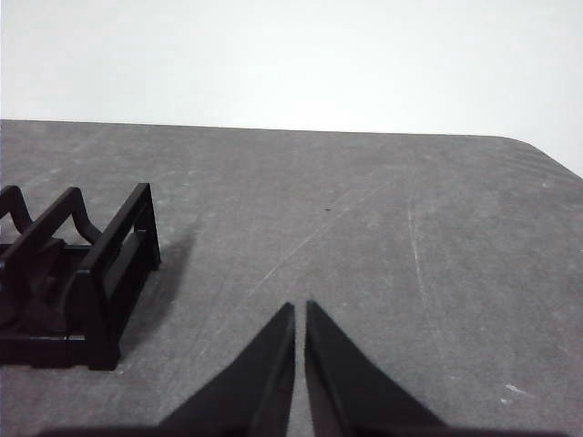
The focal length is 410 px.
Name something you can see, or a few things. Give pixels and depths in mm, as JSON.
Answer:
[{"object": "rack", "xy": [82, 282], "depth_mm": 230}]

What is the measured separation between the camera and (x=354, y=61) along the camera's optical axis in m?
0.656

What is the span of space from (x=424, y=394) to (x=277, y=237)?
205 mm

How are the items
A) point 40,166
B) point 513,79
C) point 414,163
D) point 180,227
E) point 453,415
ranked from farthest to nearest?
point 513,79 > point 414,163 > point 40,166 > point 180,227 > point 453,415

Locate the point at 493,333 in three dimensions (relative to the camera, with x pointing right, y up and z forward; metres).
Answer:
(0.146, -0.087, 0.309)

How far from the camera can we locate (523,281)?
368 mm

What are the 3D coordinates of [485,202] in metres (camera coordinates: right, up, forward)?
(0.228, 0.018, 0.506)

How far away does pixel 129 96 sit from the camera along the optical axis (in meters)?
0.676

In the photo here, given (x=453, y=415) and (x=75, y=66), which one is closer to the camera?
(x=453, y=415)

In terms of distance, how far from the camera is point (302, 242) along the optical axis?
40.4cm

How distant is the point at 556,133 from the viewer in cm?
71.8

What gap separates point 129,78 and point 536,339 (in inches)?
25.67

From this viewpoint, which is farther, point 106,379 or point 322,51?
point 322,51

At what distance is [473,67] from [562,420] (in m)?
0.566

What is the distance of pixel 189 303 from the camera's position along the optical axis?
1.054 feet

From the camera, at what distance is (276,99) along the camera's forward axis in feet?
2.240

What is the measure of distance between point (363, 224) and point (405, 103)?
1.097 ft

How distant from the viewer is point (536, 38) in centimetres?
64.4
